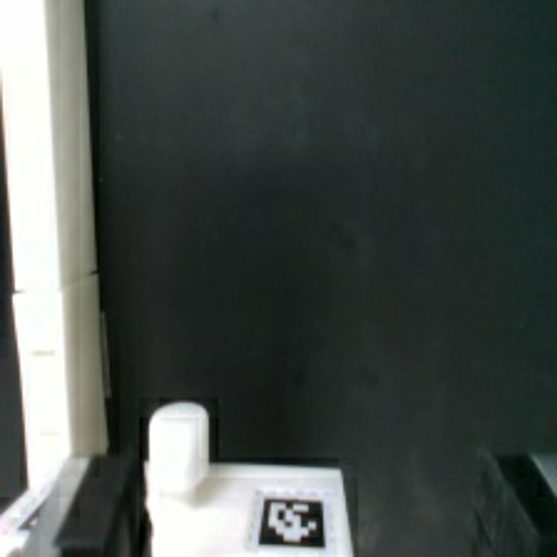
[request] How much distance separates the camera from the knob at pixel 180,448, in cm?
[reply] 14
[request] Range to pixel 451,170, in cm?
[reply] 18
[request] Please tell me the depth of pixel 349,279 as seen from the camera. Use cm.
[reply] 19
